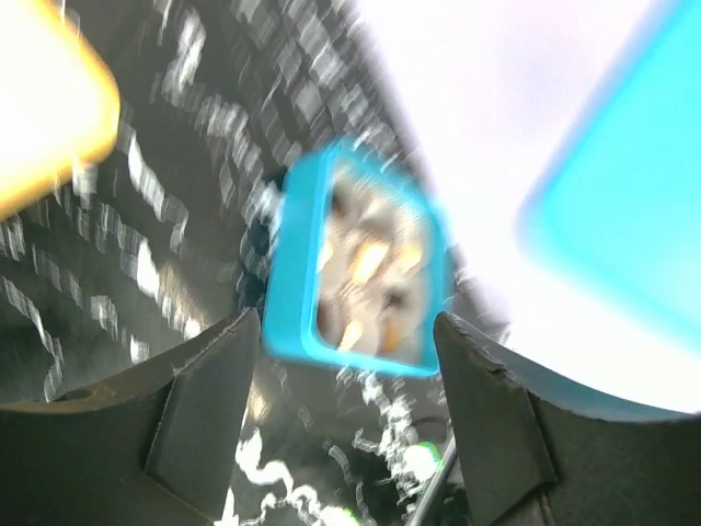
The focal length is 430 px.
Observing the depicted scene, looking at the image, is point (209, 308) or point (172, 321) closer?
point (172, 321)

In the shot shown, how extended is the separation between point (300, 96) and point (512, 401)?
0.409 m

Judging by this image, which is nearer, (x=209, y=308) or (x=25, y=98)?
(x=25, y=98)

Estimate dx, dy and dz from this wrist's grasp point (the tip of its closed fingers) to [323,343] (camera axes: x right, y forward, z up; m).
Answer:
(-0.022, 0.213, -0.045)

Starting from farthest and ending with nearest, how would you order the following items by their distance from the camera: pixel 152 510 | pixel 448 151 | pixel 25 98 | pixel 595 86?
pixel 448 151 → pixel 595 86 → pixel 25 98 → pixel 152 510

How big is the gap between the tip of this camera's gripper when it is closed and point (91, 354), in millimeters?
197

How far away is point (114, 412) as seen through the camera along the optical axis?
0.060m

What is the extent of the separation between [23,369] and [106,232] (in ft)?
0.307

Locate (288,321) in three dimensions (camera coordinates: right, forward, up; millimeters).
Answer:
(-49, 331, -42)

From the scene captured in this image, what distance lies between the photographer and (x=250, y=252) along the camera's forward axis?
0.358 meters

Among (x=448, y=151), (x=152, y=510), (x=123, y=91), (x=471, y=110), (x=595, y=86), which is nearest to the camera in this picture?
(x=152, y=510)

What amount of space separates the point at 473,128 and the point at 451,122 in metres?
0.030

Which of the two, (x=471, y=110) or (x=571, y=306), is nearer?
(x=471, y=110)

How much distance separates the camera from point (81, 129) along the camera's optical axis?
0.270m

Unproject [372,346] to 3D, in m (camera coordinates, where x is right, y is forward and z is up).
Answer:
(0.020, 0.411, -0.077)

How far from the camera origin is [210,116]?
35.1 centimetres

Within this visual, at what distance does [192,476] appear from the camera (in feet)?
0.297

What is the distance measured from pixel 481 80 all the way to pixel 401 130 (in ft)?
0.373

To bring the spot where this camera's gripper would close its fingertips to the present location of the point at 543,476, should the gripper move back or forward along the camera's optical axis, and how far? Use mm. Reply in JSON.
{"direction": "back", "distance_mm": 80}

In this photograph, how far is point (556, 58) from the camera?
475 millimetres

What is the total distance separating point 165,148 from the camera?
31.8cm

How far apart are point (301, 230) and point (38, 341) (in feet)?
0.630

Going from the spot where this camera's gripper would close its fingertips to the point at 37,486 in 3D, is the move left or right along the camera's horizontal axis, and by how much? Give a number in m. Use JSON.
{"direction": "left", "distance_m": 0.036}

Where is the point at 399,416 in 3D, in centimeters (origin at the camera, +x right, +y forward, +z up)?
(5.1, 46.5, -16.3)

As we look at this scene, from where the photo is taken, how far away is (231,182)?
35.6cm

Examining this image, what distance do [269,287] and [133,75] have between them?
18.9cm

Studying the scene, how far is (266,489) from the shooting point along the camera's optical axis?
33.4 centimetres
